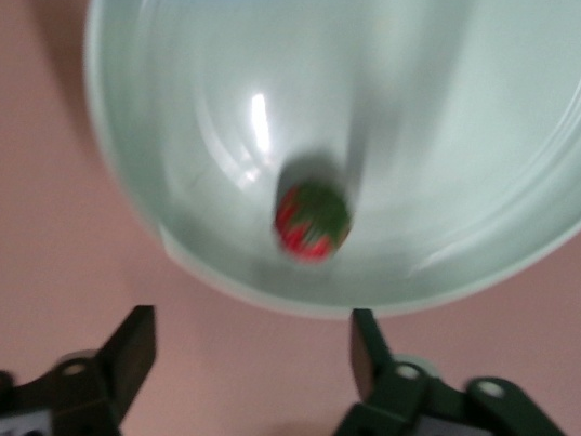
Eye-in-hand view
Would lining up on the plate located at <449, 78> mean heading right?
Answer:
Yes
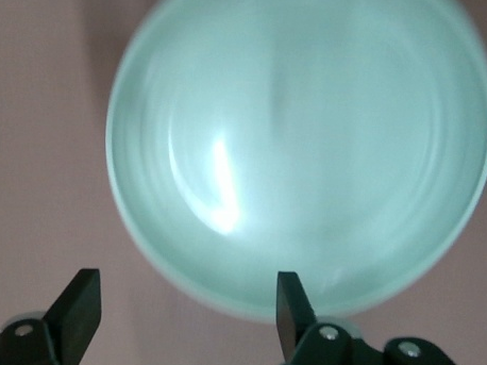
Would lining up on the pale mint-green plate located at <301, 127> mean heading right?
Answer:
Yes
